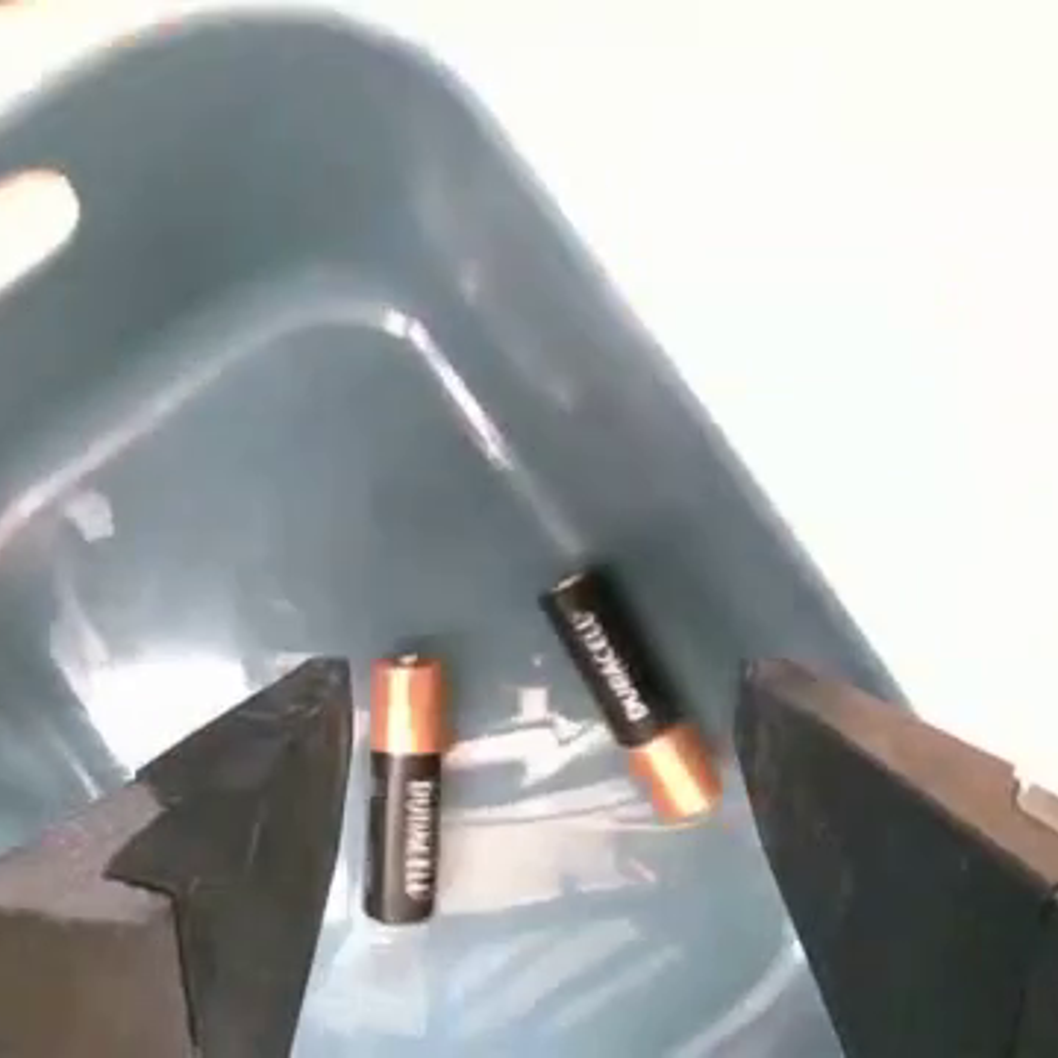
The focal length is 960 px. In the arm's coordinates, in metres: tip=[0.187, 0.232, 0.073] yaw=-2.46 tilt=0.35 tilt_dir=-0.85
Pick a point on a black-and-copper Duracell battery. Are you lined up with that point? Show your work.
Black-and-copper Duracell battery: pixel (598, 633)
Where the gripper would land: (529, 633)
Error right in the image: about 0.013 m
Error up in the image: about 0.001 m
Image right, in the arm's axes = (cos(yaw), sin(yaw)) = (cos(-2.46), sin(-2.46)) = (-0.777, -0.630)
Image up, in the arm's axes = (-sin(yaw), cos(yaw)) = (0.630, -0.777)
Move = error right * image right + error up * image up = 0.013 * (-0.777, -0.630) + 0.001 * (0.630, -0.777) = (-0.009, -0.009) m
Target = tip + move = (0.187, 0.232) + (-0.009, -0.009) = (0.178, 0.223) m
Distance to move = sqrt((-0.009)^2 + (-0.009)^2) = 0.013 m
Lined up (within 0.02 m)? 0.013 < 0.02, so yes
